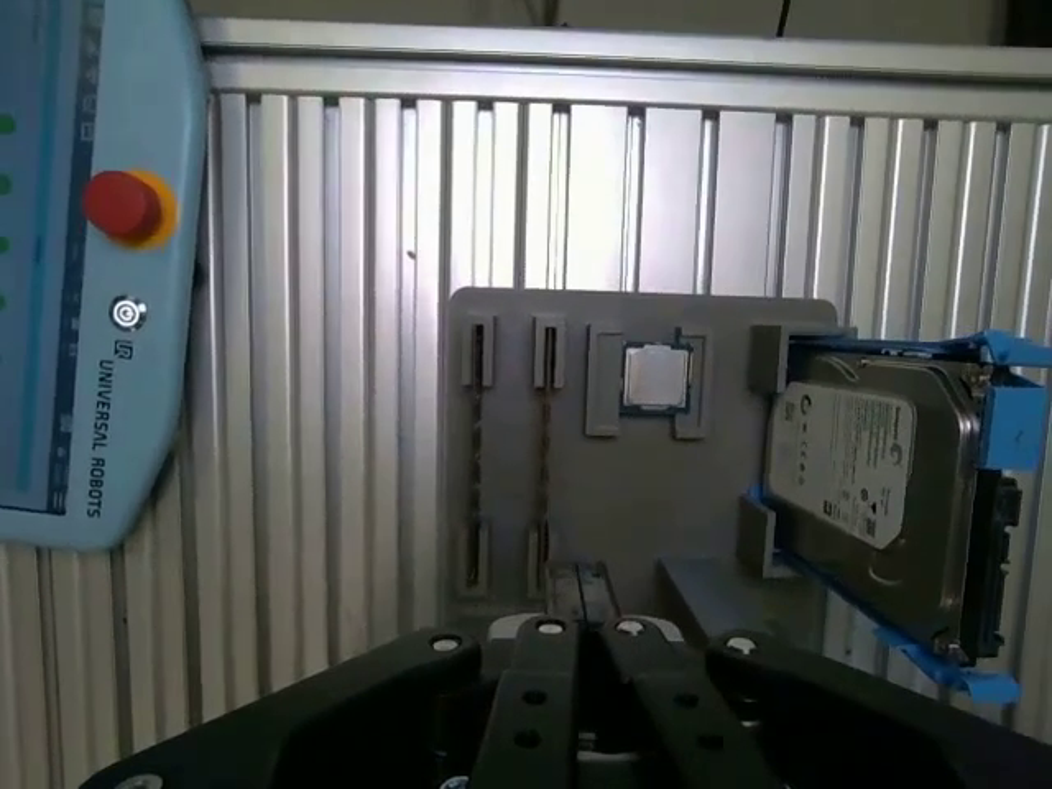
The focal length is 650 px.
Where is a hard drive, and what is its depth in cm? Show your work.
Pixel: (890, 508)
Edges: (877, 618), (907, 355)
Size in the image = √((907 - 877)² + (618 - 355)²) = 265 px
Physical size ≈ 10.1 cm
Distance from the camera = focal length · physical size / size in the image = 650 · 10.1 / 265 = 24.8 cm
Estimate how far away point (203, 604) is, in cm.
35.9
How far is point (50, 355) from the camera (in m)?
0.314
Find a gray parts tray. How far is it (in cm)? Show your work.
Pixel: (609, 419)
Edges: (446, 455), (761, 460)
Size in the image = √((761 - 446)² + (460 - 455)²) = 315 px
Physical size ≈ 17.1 cm
Distance from the camera = focal length · physical size / size in the image = 650 · 17.1 / 315 = 35.3 cm
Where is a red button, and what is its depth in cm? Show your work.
Pixel: (122, 204)
Edges: (108, 235), (137, 178)
Size in the image = √((137 - 108)² + (235 - 178)²) = 64 px
Physical size ≈ 2.8 cm
Distance from the camera = focal length · physical size / size in the image = 650 · 2.8 / 64 = 28.4 cm
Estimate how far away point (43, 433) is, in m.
0.318
